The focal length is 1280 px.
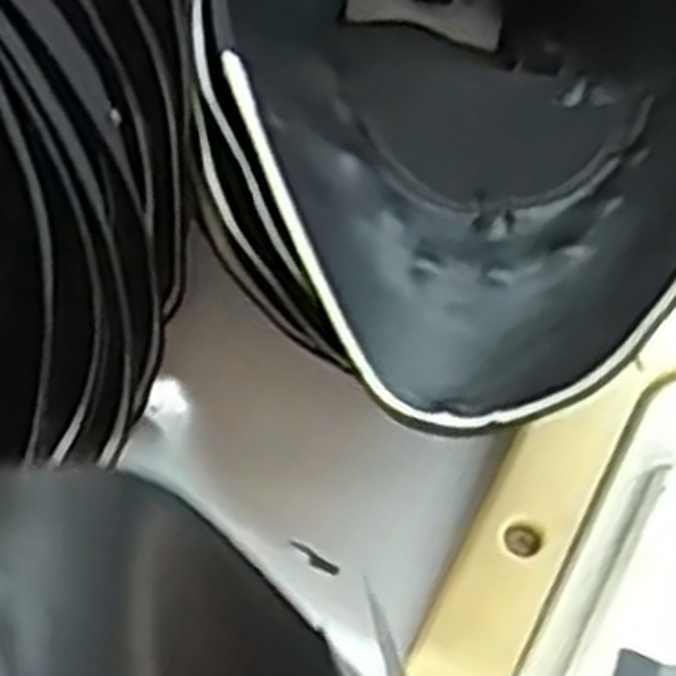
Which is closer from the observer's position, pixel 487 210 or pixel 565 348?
pixel 565 348

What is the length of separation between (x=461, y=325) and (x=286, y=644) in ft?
0.519

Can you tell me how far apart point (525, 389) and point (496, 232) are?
0.061 m

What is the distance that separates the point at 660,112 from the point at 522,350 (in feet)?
0.337

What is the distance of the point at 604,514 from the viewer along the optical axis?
16.12 inches

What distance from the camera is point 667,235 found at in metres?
0.386

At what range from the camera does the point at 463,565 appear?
0.407 meters

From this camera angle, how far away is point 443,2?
55.1cm

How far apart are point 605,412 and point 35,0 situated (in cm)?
21.9

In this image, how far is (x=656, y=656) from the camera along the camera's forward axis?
0.379 meters

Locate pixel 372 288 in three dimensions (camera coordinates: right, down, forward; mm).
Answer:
(10, -14, 396)

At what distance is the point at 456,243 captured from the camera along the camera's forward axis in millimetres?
409

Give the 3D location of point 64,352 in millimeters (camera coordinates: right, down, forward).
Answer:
(-82, 4, 380)

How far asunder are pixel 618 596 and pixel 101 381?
169 millimetres

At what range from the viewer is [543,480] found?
1.372ft

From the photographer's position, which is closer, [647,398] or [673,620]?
[673,620]

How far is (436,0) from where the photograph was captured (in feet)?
1.807

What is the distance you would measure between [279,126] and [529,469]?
13.5 cm

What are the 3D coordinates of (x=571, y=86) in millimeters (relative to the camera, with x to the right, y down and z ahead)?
(78, -84, 460)

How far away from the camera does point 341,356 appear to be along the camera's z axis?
381mm
